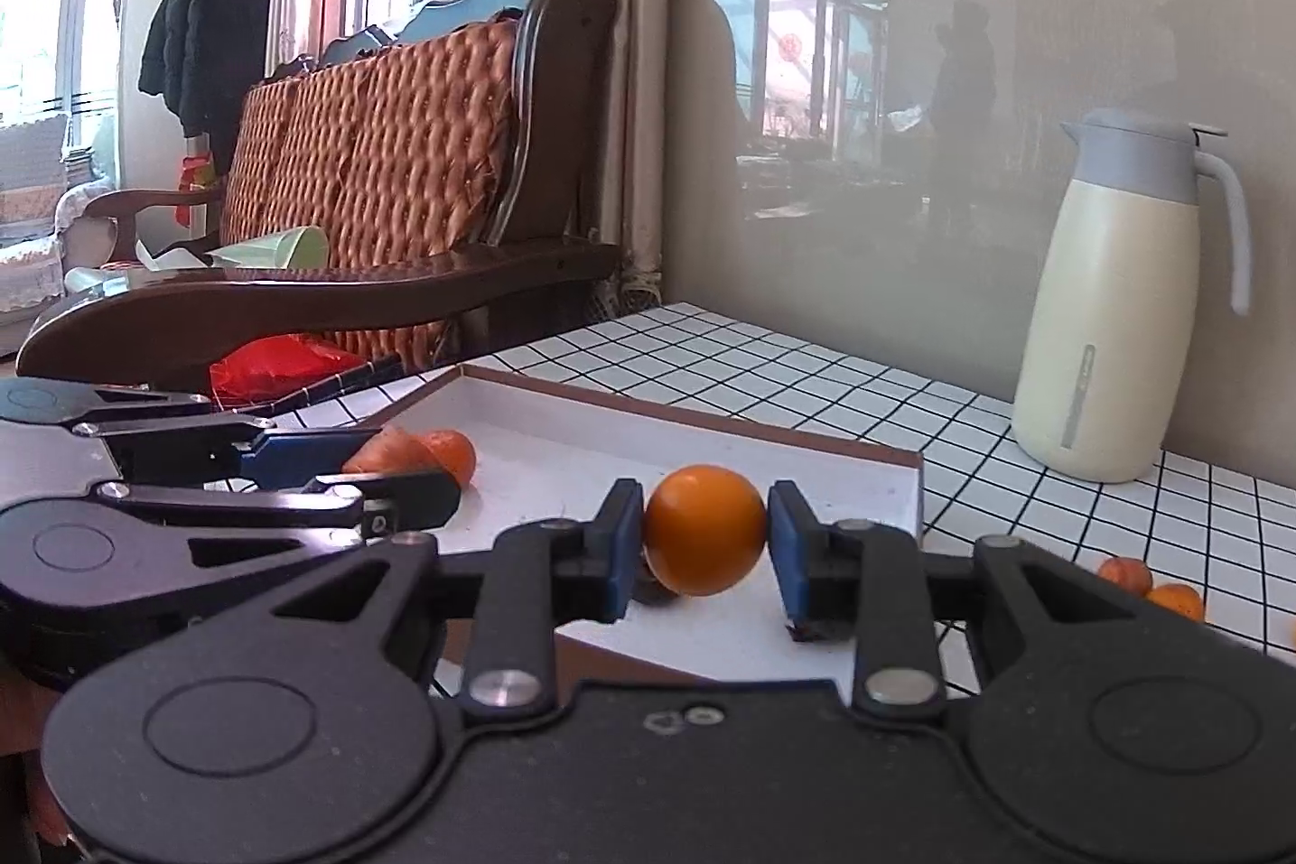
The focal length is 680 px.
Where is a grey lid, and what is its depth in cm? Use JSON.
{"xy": [1106, 116], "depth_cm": 39.7}
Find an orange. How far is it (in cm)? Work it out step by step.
Pixel: (704, 524)
Opposite edges: (704, 465), (704, 595)
Span in the image = 595 − 465 = 130 px
Real span ≈ 2.7 cm
Depth = focal length × real span ÷ span in the image = 680 × 2.7 ÷ 130 = 14.1 cm
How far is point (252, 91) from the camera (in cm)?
157.5
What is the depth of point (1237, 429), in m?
0.459
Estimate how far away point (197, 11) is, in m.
1.596
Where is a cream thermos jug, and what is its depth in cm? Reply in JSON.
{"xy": [1111, 324], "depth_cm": 40.9}
